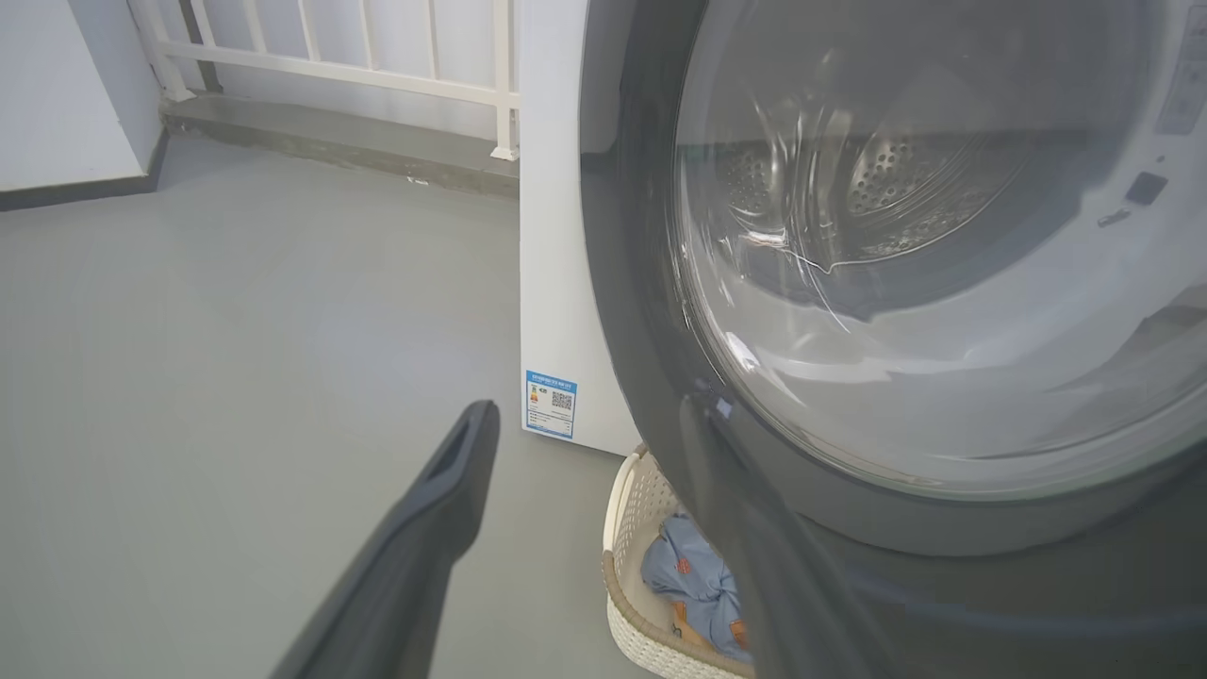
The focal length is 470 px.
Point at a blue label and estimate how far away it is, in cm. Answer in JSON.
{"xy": [552, 403], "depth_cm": 60.3}
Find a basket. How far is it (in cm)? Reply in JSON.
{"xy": [619, 500], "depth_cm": 43.2}
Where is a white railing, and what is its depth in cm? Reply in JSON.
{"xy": [330, 70], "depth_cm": 118.4}
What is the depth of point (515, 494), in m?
0.595
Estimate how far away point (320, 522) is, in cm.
54.1
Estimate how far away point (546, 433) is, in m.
0.643
